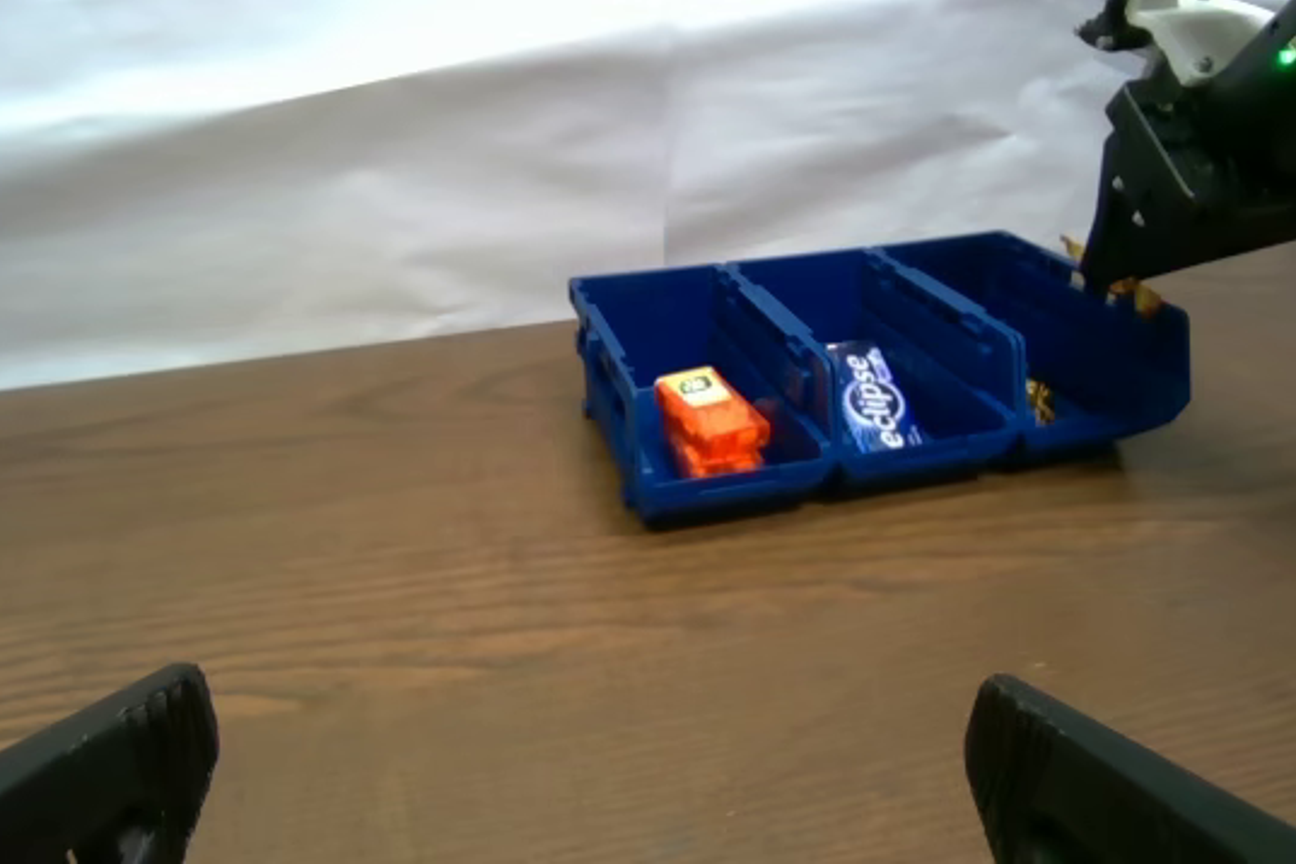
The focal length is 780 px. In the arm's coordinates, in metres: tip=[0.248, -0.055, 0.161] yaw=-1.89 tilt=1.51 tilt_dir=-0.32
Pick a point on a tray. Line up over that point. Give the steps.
Tray: pixel (725, 488)
Going straight down, the gripper lands: below the image
Gap right in the image ≈ 0.052 m
Gap up in the image ≈ 0.253 m
Image right, in the arm's axes = (cos(yaw), sin(yaw)) = (cos(-1.89), sin(-1.89)) = (-0.314, -0.949)
Image up, in the arm's axes = (-sin(yaw), cos(yaw)) = (0.949, -0.314)
Move = gap right × image right + gap up × image up = 0.052 × (-0.314, -0.949) + 0.253 × (0.949, -0.314) = (0.224, -0.129) m
Target = tip + move = (0.248, -0.055) + (0.224, -0.129) = (0.472, -0.184) m
Length of the move = √(0.224² + (-0.129)²) = 0.258 m
Already lined up (within 0.02 m)? 0.258 ≥ 0.02, so no
